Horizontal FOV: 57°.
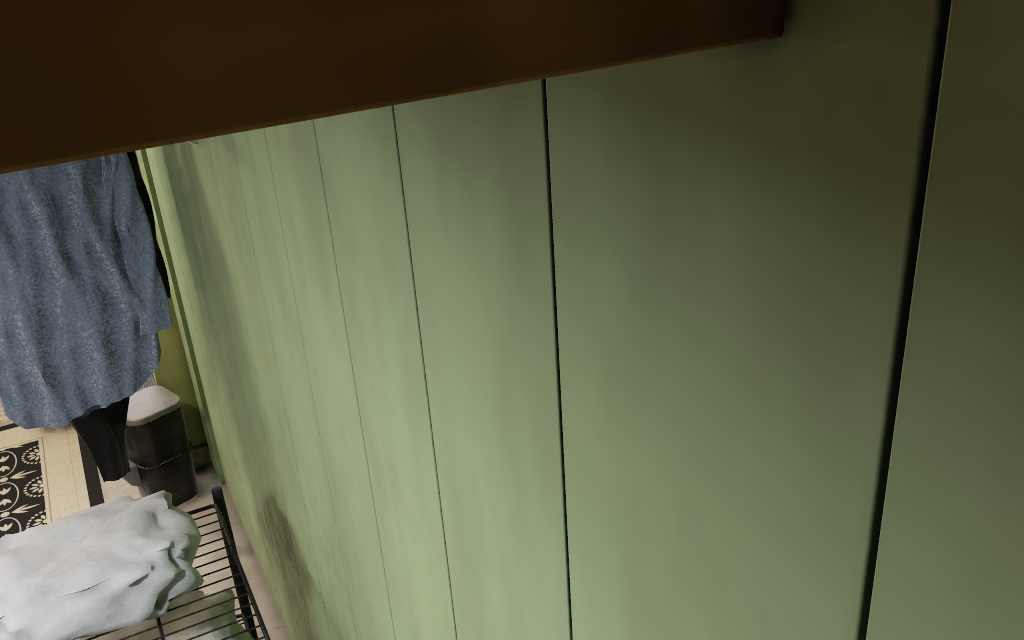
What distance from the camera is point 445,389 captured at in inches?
36.75

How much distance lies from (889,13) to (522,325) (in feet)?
1.359

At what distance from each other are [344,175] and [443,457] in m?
0.336

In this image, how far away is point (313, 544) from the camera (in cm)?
204.4

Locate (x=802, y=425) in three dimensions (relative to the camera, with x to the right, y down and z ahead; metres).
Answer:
(0.139, 0.050, 0.451)

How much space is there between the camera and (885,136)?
1.187ft

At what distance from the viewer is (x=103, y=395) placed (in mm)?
2554

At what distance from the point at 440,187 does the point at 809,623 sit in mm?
467

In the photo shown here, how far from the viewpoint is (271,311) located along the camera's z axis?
1.756m

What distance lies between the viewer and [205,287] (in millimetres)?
2675

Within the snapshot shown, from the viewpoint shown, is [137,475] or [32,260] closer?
[32,260]

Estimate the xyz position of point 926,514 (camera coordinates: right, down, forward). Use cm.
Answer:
(17.2, 8.1, 39.3)

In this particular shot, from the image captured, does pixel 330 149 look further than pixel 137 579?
No

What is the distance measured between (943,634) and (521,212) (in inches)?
15.15

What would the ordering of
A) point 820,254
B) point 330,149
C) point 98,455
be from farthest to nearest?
point 98,455, point 330,149, point 820,254

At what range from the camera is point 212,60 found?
0.297m

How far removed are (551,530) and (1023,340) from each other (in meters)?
0.497

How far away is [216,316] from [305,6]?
242.8cm

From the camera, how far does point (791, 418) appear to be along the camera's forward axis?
457 mm

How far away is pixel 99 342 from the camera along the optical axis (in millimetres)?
2485

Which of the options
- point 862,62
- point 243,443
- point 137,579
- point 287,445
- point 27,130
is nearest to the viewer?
point 27,130

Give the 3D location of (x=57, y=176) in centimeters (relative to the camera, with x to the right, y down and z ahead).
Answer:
(-111.6, -35.2, 232.1)
